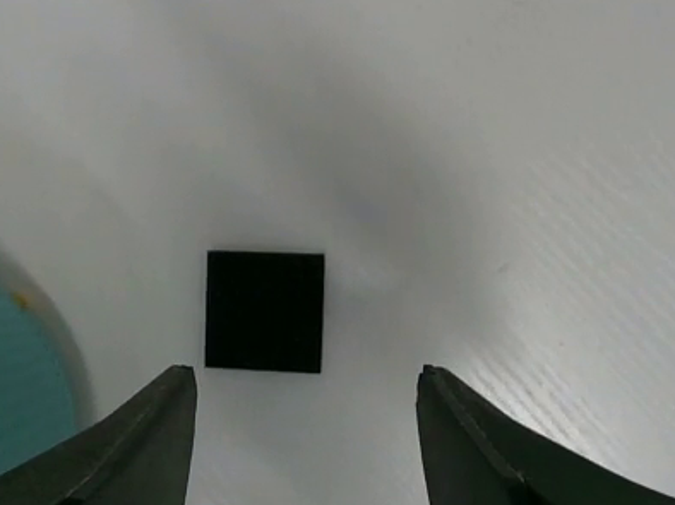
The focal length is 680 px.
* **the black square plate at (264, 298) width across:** 4.7 cm
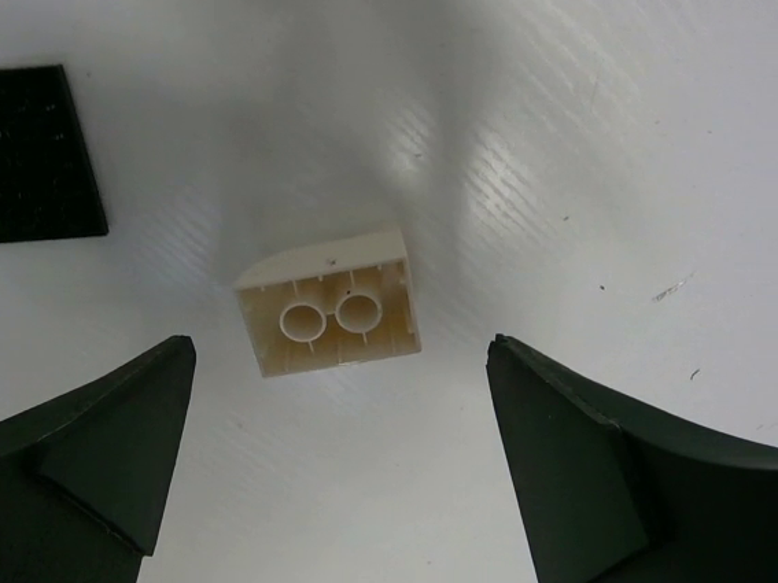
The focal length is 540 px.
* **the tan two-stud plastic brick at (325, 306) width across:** 4.6 cm
